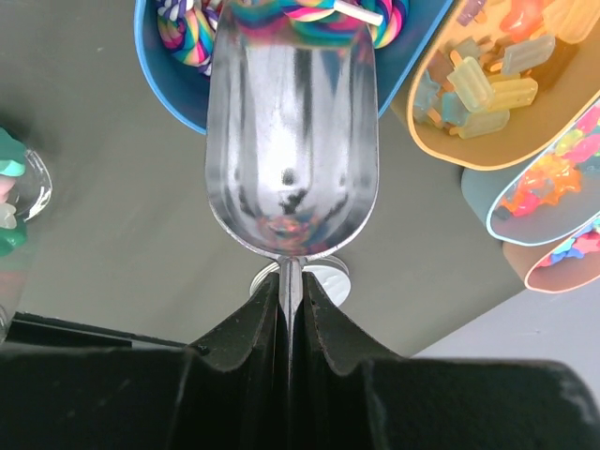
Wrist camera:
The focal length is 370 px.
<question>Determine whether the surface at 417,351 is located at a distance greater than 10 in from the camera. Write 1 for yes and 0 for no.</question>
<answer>1</answer>
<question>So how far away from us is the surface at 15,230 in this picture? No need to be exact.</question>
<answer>8 in.</answer>
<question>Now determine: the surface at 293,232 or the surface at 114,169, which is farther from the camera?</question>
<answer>The surface at 114,169.</answer>
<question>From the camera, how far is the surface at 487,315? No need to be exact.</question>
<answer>19 in.</answer>
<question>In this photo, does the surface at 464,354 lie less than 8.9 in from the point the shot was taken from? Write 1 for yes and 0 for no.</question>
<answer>0</answer>
